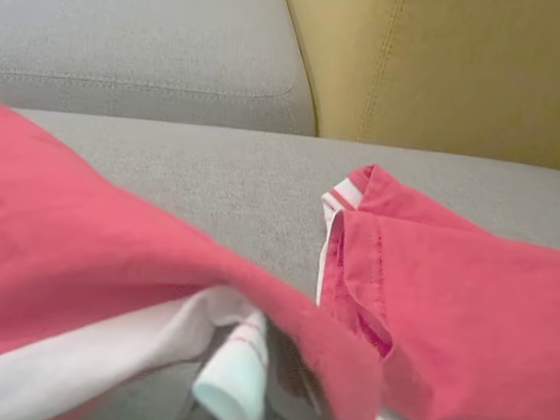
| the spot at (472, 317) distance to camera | 198mm |
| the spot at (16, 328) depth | 99mm |
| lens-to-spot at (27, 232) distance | 102mm |
